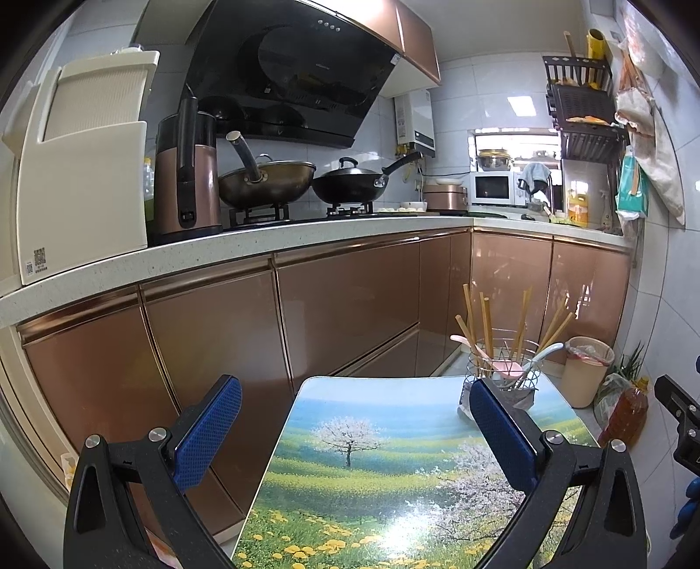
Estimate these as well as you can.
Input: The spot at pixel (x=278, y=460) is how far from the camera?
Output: 0.371 meters
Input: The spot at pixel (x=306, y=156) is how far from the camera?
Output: 1.126 meters
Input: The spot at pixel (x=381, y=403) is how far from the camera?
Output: 0.515 meters
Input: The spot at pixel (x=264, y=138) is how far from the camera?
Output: 0.940 meters
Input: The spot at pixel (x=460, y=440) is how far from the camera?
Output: 0.392 meters
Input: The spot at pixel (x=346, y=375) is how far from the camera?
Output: 0.721 meters
